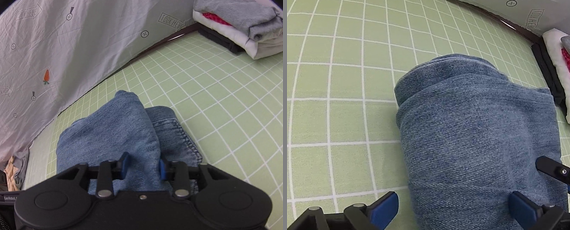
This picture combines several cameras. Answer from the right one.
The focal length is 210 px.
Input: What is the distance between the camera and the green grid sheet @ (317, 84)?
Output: 18.9 centimetres.
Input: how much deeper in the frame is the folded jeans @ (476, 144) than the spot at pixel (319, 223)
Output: 6.3 centimetres.
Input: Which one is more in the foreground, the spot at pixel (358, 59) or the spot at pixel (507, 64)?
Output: The spot at pixel (358, 59).
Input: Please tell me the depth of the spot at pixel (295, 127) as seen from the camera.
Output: 16.0 centimetres.
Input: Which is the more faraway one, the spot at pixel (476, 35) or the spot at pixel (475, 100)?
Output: The spot at pixel (476, 35).
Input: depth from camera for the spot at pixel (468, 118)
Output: 14.1 centimetres.
